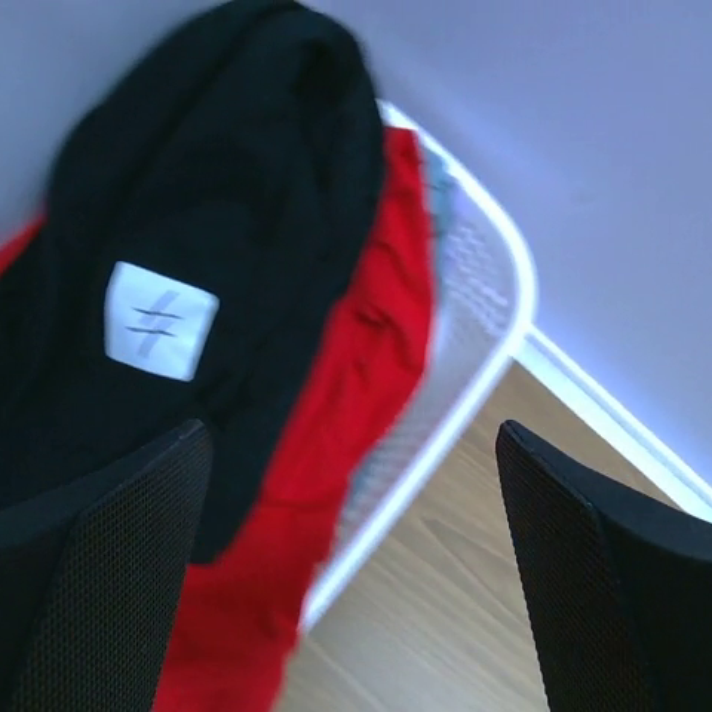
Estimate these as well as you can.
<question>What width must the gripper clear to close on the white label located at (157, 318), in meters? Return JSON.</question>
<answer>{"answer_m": 0.051}</answer>
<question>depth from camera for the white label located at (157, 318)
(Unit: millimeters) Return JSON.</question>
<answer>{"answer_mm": 280}</answer>
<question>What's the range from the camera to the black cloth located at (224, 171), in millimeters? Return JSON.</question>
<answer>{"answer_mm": 267}</answer>
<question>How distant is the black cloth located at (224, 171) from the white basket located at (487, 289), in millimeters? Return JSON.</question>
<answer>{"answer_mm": 190}</answer>
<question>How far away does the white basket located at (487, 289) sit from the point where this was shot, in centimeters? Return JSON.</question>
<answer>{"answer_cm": 38.5}</answer>
